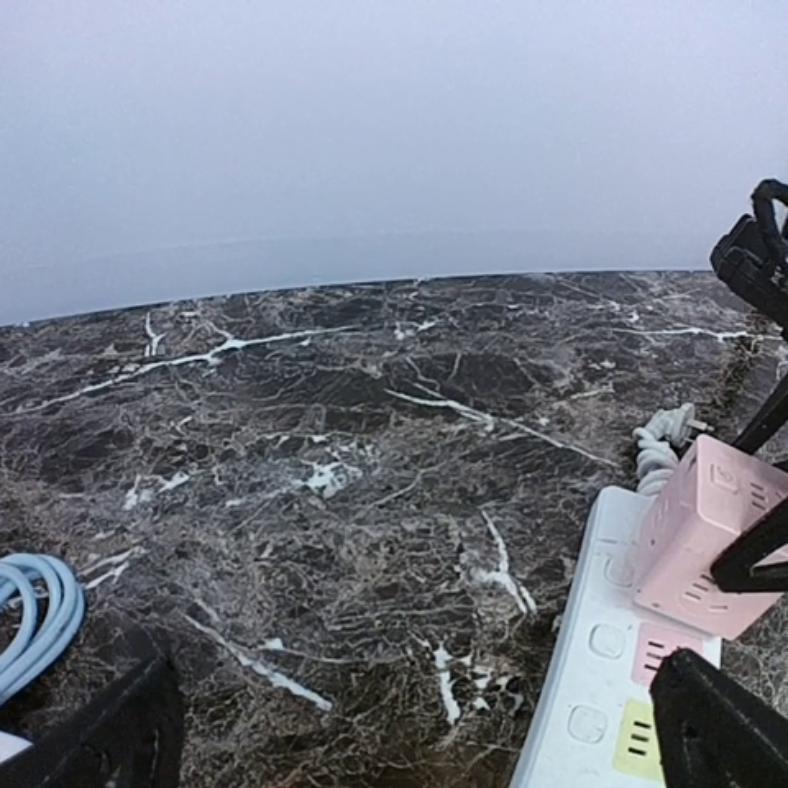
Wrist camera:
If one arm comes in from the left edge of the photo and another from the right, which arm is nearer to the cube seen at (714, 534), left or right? Right.
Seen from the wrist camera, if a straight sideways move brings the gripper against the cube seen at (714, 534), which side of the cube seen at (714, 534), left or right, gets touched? Left.
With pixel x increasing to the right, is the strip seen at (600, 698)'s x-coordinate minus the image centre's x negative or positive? Positive.
